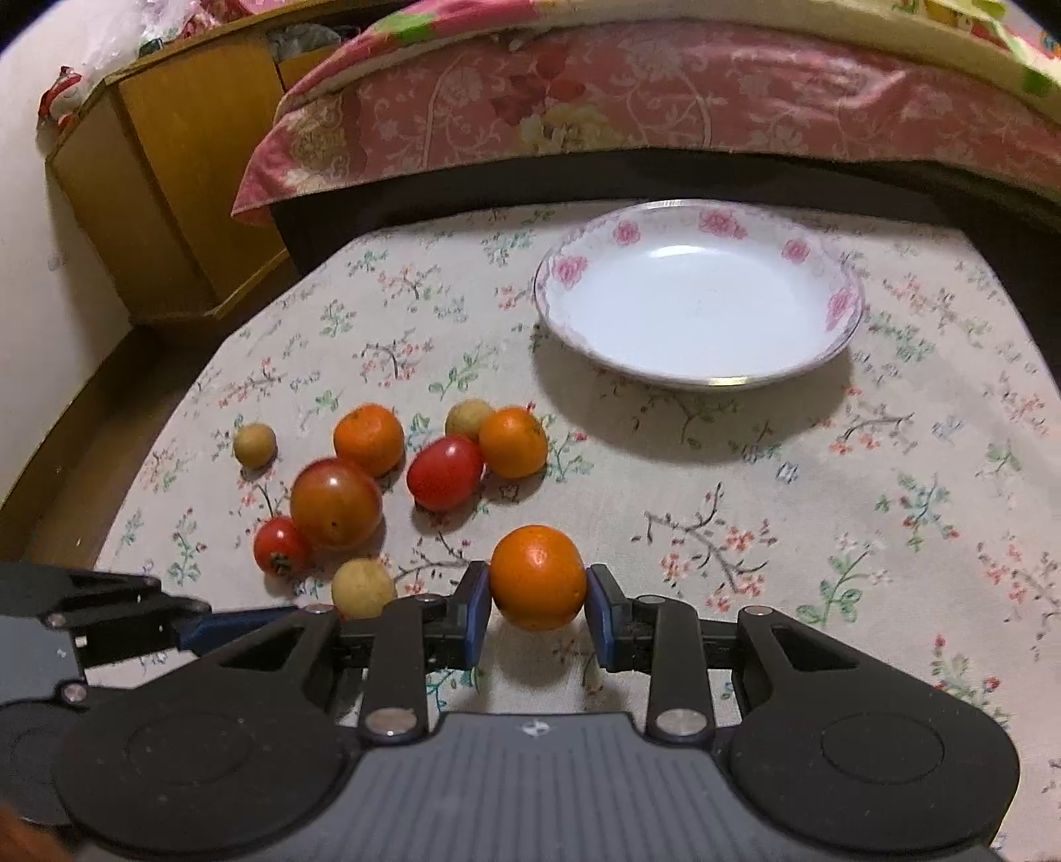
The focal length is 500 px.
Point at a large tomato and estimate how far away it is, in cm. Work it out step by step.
Position in the image: (443, 474)
Edges: (412, 493), (481, 453)
Size in the image = √((481 - 412)² + (493 - 453)²) = 80 px
Real size ≈ 3.4 cm
Depth = focal length · real size / size in the image = 500 · 3.4 / 80 = 21.2 cm
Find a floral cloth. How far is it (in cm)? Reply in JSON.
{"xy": [878, 495], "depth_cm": 17.4}
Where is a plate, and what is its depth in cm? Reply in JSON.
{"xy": [683, 294], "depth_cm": 27.1}
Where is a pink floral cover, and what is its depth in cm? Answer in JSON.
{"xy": [690, 85], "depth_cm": 28.0}
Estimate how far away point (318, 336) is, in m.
0.334
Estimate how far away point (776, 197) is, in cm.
31.9
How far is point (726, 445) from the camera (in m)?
0.210
